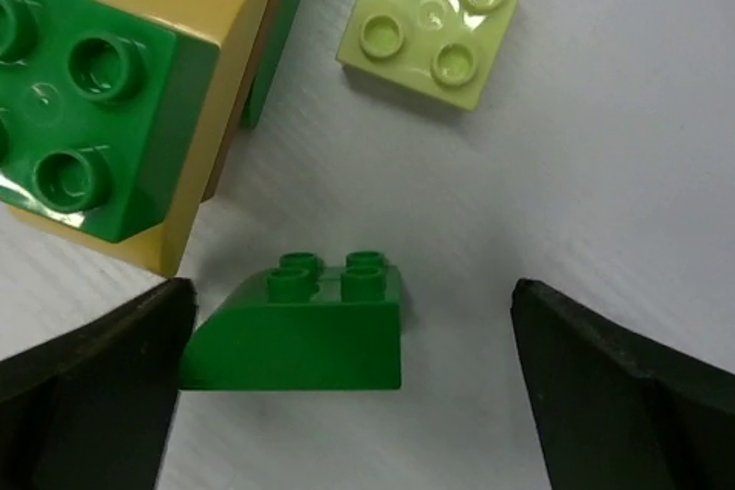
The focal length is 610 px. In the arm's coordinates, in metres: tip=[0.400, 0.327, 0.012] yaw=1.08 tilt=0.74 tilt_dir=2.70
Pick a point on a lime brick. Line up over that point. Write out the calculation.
Lime brick: at (433, 13)
Where the gripper would land: (350, 292)
Offset right in the image ~ 0.018 m
Offset up in the image ~ 0.063 m
Image right, in the arm's axes = (cos(yaw), sin(yaw)) = (cos(1.08), sin(1.08)) = (0.471, 0.882)
Image up, in the arm's axes = (-sin(yaw), cos(yaw)) = (-0.882, 0.471)
Move = offset right * image right + offset up * image up = 0.018 * (0.471, 0.882) + 0.063 * (-0.882, 0.471) = (-0.047, 0.046) m
Goal = tip + move = (0.400, 0.327) + (-0.047, 0.046) = (0.353, 0.373) m
Distance to move = sqrt((-0.047)**2 + 0.046**2) = 0.066 m
Lined up to begin with (within 0.02 m)? 0.066 >= 0.02, so no
